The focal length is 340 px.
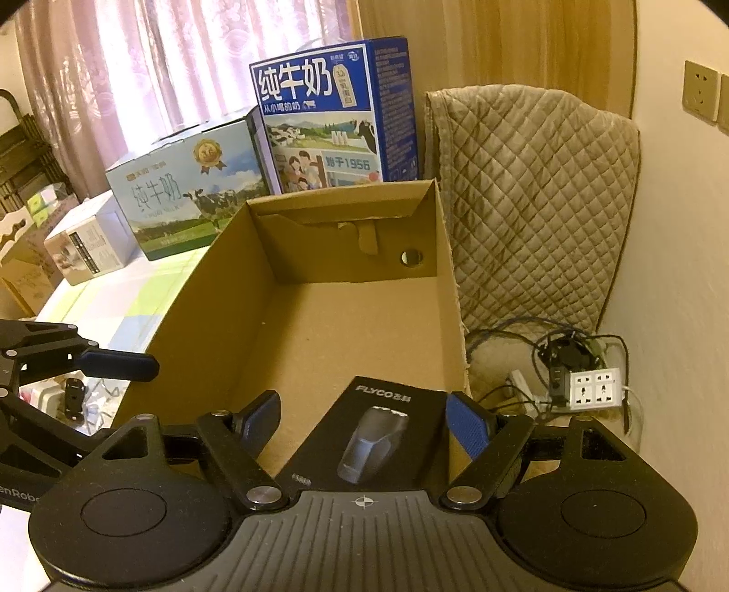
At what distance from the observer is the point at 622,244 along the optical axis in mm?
551

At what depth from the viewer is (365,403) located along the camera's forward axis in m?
0.243

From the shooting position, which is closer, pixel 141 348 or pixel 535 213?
pixel 141 348

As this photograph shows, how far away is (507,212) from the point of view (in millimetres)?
524

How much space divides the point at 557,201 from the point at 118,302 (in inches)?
31.27

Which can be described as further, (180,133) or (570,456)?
(180,133)

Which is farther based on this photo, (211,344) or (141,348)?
(141,348)

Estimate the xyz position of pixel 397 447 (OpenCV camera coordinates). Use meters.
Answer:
(0.022, 0.085, 0.206)

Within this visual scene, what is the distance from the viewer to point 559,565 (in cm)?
3.5

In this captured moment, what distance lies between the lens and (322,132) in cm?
42.0

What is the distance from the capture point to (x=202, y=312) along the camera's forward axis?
0.281m

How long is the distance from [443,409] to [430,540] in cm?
19.7

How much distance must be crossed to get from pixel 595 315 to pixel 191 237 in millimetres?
852

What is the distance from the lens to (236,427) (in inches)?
3.80

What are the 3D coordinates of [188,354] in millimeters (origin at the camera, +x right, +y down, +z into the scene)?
(-146, 33, 258)

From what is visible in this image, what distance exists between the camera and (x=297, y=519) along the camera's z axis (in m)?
0.050

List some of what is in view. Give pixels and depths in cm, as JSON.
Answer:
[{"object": "shaver box", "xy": [377, 437], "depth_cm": 21.3}, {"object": "blue milk carton", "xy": [335, 119], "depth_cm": 39.2}, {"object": "quilted cover", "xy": [533, 195], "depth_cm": 50.9}, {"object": "power strip", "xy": [592, 389], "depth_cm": 51.7}, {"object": "light milk carton", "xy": [187, 191], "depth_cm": 47.2}]

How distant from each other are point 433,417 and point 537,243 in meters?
0.485
